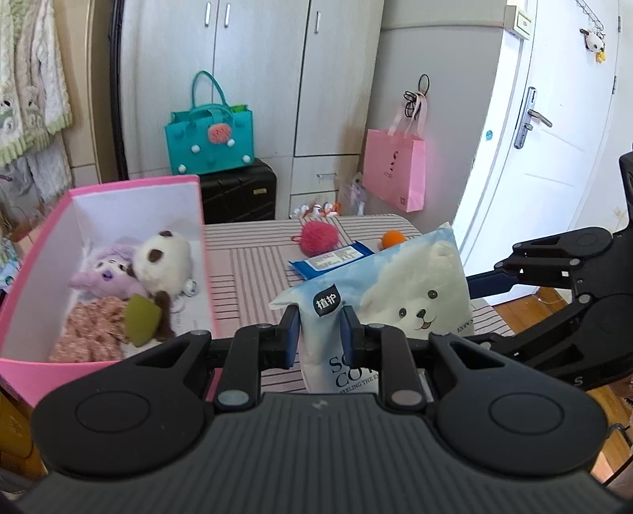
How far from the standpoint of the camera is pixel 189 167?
35.92 inches

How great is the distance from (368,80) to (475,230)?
0.802m

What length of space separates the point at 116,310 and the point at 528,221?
4.489 feet

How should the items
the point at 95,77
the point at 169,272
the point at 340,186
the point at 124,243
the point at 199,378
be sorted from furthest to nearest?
the point at 340,186, the point at 95,77, the point at 124,243, the point at 169,272, the point at 199,378

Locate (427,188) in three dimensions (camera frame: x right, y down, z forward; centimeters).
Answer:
(39.3, -20.0, 100.2)

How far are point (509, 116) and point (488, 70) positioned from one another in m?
0.161

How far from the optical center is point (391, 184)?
108.1 cm

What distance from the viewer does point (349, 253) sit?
44.8cm

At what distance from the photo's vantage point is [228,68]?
924 millimetres

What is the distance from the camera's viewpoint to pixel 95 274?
28.4cm

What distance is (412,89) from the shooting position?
1003 mm

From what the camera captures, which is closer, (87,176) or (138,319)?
(138,319)

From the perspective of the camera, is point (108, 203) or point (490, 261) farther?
point (490, 261)

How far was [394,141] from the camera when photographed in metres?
1.038

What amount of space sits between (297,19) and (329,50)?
0.198 metres

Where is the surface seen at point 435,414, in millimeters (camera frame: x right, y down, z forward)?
(26, 37, 54)

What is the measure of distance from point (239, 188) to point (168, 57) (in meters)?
0.572

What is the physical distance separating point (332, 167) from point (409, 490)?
55.34 inches

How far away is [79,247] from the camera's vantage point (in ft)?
1.098

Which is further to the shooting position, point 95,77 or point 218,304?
point 95,77

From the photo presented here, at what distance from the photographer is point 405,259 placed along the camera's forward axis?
188 mm

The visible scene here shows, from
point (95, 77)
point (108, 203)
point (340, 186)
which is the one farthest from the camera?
point (340, 186)

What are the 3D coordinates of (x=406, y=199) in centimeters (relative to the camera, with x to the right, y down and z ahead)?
(30.9, -15.9, 100.7)
